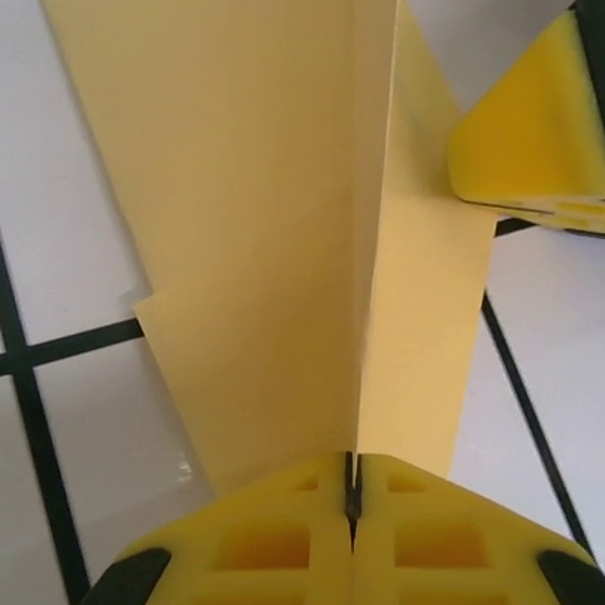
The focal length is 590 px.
How far away from the fingertips is the yellow paper @ (226, 33)? Tell me briefly. 10.6 centimeters, roughly.
